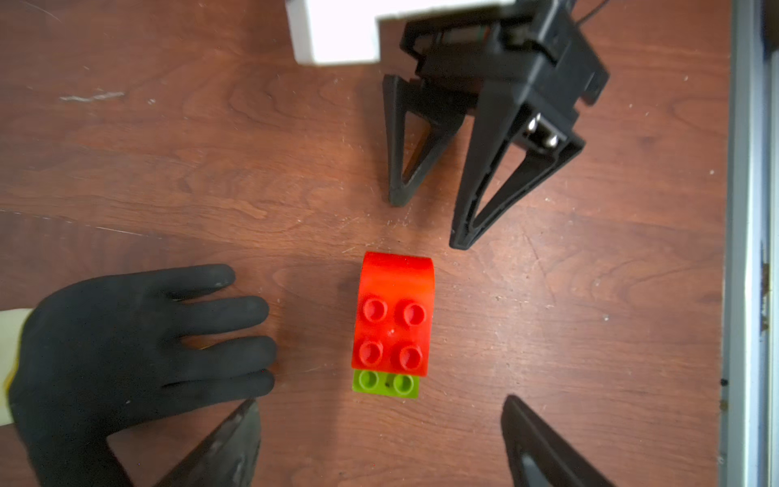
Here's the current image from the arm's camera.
Question: Would a rightward sideways sweep of the gripper, in the camera's view, be the direction that could clip the black glove @ column 109, row 372?
(A) no
(B) yes
Answer: A

Question: Which is safer from a crop that removes the top part of the photo, the top red studded plastic brick @ column 396, row 278 or the black glove @ column 109, row 372?
(A) the black glove
(B) the top red studded plastic brick
Answer: A

Question: In standard image coordinates, where y grows downward, which of the top red studded plastic brick @ column 396, row 278 or the black glove @ column 109, row 372 has the larger y value?
(A) the top red studded plastic brick
(B) the black glove
Answer: B

Question: Starting at the lime green brick @ column 374, row 382 and applying the offset to the black glove @ column 109, row 372 twice, on which side of the black glove @ column 109, row 372 do you land, left or right?
(A) right
(B) left
Answer: B

Question: Suppose the lens is sharp at the distance of the black glove @ column 109, row 372. Is the top red studded plastic brick @ column 396, row 278 blurry from being behind the focus or in front of the focus?
(A) behind the focus
(B) in front of the focus
Answer: B

